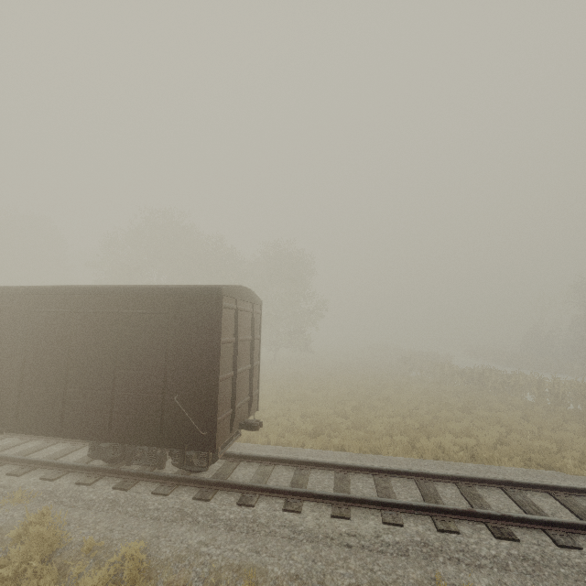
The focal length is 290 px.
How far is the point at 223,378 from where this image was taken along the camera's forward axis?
693 centimetres

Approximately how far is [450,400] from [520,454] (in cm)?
768

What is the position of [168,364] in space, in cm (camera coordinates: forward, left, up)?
(687, 293, -168)

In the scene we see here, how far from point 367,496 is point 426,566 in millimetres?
1563

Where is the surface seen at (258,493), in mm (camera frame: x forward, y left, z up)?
(6812, 798, -4652)

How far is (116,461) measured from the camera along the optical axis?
7727 millimetres

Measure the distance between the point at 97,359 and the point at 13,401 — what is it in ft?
8.49

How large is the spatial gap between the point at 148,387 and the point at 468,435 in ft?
39.4

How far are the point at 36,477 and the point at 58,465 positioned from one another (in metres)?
0.46

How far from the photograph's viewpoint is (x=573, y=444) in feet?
36.6

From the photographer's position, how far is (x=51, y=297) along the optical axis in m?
7.62

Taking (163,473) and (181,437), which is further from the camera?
(163,473)

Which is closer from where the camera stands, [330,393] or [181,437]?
[181,437]

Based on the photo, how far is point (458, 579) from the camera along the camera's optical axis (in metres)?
4.84

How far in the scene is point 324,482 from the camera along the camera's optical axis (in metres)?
7.52

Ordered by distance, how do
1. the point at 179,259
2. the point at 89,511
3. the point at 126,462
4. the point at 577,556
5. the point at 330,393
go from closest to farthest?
the point at 577,556
the point at 89,511
the point at 126,462
the point at 330,393
the point at 179,259

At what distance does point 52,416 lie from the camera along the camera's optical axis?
7215mm

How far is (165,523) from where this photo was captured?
19.9 ft

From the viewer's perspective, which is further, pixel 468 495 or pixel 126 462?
pixel 126 462

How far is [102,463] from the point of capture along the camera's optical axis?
8.25 metres

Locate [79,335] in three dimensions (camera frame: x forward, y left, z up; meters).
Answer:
(7.36, 5.37, -1.07)

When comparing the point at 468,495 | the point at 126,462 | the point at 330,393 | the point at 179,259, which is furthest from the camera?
the point at 179,259
